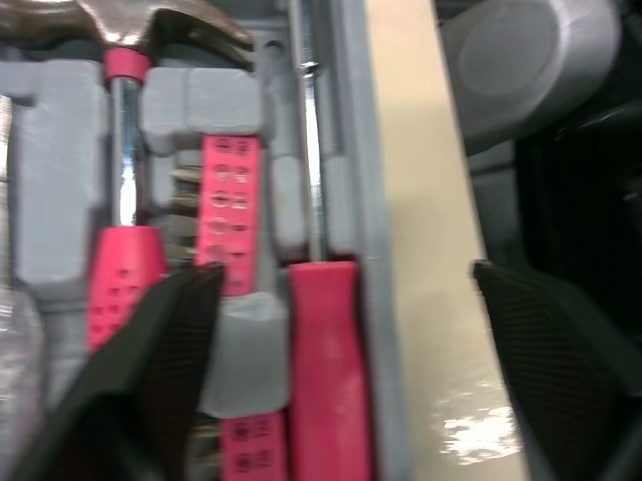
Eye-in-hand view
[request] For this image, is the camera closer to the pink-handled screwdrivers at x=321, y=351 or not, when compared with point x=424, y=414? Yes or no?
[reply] Yes
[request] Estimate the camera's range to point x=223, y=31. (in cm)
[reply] Approximately 11.9 cm
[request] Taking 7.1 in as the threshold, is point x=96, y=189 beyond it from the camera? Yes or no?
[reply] No
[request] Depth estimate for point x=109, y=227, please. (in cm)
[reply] Approximately 10.9 cm
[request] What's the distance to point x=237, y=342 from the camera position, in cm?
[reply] Approximately 10.6 cm
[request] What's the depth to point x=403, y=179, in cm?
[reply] Approximately 14.0 cm
